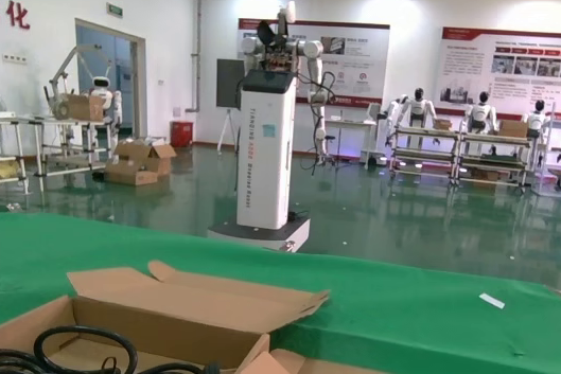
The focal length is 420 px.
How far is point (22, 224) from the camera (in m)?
0.854
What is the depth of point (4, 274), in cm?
63.1
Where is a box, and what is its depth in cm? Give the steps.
Location: (510, 128)
Edges: (500, 127), (527, 130)
Size in pixels = sqrt((527 - 500)^2 + (130 - 127)^2) = 27 px
True size: about 36.1 cm
Depth = focal length * true size / size in pixels = 420 * 36.1 / 27 = 561.6 cm
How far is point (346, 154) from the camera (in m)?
6.468
